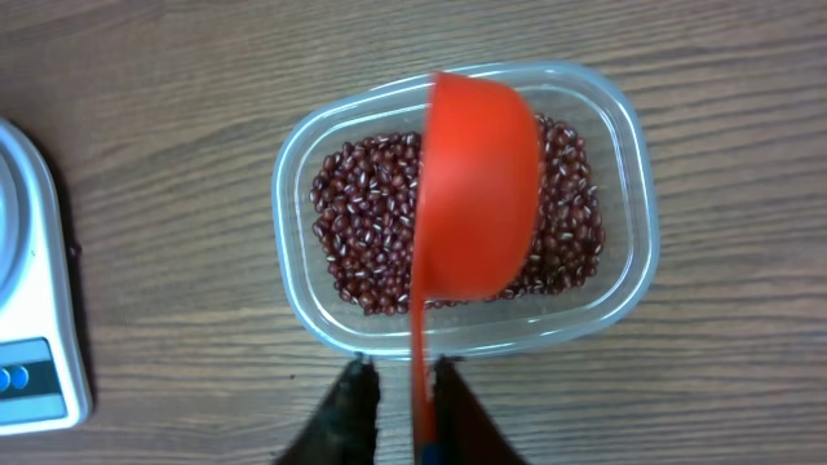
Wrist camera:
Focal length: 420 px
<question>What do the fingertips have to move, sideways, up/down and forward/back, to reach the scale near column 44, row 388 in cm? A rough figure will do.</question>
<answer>In the tool frame, the scale near column 44, row 388 is offset from the fingertips by 24 centimetres left, 13 centimetres down and 13 centimetres forward.</answer>
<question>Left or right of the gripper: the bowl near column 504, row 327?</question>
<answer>The bowl near column 504, row 327 is positioned to the gripper's right.</answer>
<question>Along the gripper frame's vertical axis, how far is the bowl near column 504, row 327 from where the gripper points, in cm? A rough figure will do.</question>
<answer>For the arm to point straight at the bowl near column 504, row 327, its up/down shift in gripper coordinates is 4 centimetres down.</answer>
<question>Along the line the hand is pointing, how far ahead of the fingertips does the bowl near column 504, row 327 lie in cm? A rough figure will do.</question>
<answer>Along the gripper's pointing direction, the bowl near column 504, row 327 lies ahead of the fingertips by 7 centimetres.</answer>
